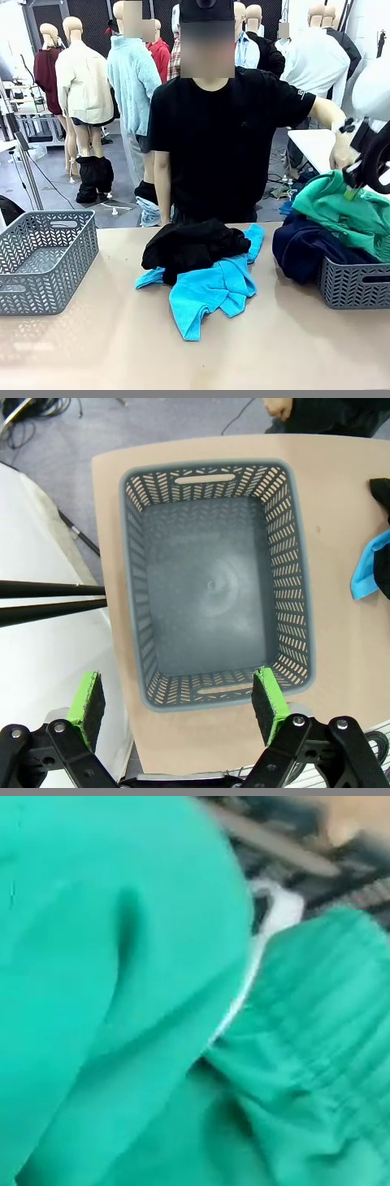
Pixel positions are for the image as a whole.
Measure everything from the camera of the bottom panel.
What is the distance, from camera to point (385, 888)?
0.261 meters

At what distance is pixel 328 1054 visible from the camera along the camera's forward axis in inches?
6.93

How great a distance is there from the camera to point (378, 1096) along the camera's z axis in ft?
0.583

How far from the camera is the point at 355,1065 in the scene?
0.177 metres
